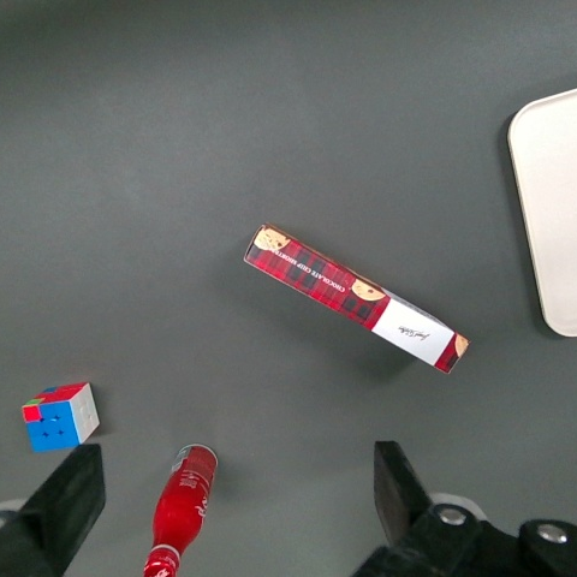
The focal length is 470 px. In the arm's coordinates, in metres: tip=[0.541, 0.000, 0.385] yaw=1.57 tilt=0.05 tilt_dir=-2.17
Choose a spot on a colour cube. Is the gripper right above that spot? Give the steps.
Colour cube: pixel (61, 415)
Going straight down, the gripper lands at: (269, 294)
Error right in the image: about -0.230 m
Error up in the image: about -0.127 m
Image right, in the arm's axes = (cos(yaw), sin(yaw)) = (cos(1.57), sin(1.57)) = (0.001, 1.000)
Image up, in the arm's axes = (-sin(yaw), cos(yaw)) = (-1.000, 0.001)
Move = error right * image right + error up * image up = -0.230 * (0.001, 1.000) + (-0.127) * (-1.000, 0.001) = (0.127, -0.230) m
New position = tip + move = (0.541, 0.000) + (0.127, -0.230) = (0.668, -0.230) m
Length of the move = sqrt(0.127^2 + (-0.230)^2) = 0.263 m
Lined up (within 0.02 m)? 0.263 >= 0.02, so no
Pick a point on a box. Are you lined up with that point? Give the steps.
Box: pixel (278, 253)
Going straight down, the gripper lands at: (269, 294)
Error right in the image: about 0.011 m
Error up in the image: about 0.052 m
Image right, in the arm's axes = (cos(yaw), sin(yaw)) = (cos(1.57), sin(1.57)) = (0.001, 1.000)
Image up, in the arm's axes = (-sin(yaw), cos(yaw)) = (-1.000, 0.001)
Move = error right * image right + error up * image up = 0.011 * (0.001, 1.000) + 0.052 * (-1.000, 0.001) = (-0.052, 0.011) m
New position = tip + move = (0.541, 0.000) + (-0.052, 0.011) = (0.489, 0.011) m
Length of the move = sqrt((-0.052)^2 + 0.011^2) = 0.053 m
Lined up (within 0.02 m)? 0.053 >= 0.02, so no
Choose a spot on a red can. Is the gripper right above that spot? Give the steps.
Red can: pixel (182, 507)
Going straight down, the gripper lands at: (269, 294)
Error right in the image: about -0.084 m
Error up in the image: about -0.194 m
Image right, in the arm's axes = (cos(yaw), sin(yaw)) = (cos(1.57), sin(1.57)) = (0.001, 1.000)
Image up, in the arm's axes = (-sin(yaw), cos(yaw)) = (-1.000, 0.001)
Move = error right * image right + error up * image up = -0.084 * (0.001, 1.000) + (-0.194) * (-1.000, 0.001) = (0.194, -0.084) m
New position = tip + move = (0.541, 0.000) + (0.194, -0.084) = (0.735, -0.084) m
Length of the move = sqrt(0.194^2 + (-0.084)^2) = 0.211 m
Lined up (within 0.02 m)? 0.211 >= 0.02, so no
